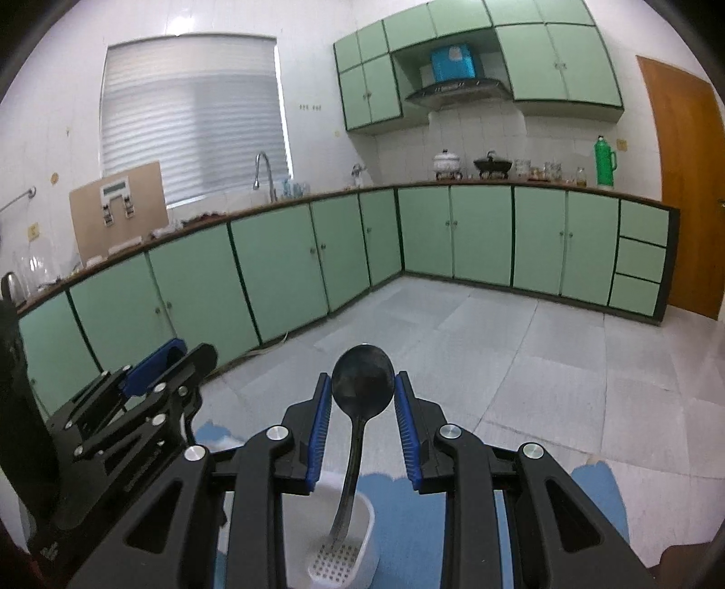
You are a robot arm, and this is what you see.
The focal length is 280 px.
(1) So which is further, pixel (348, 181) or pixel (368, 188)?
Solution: pixel (348, 181)
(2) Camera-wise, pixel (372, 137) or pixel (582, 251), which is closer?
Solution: pixel (582, 251)
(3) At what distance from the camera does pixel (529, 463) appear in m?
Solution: 0.06 m
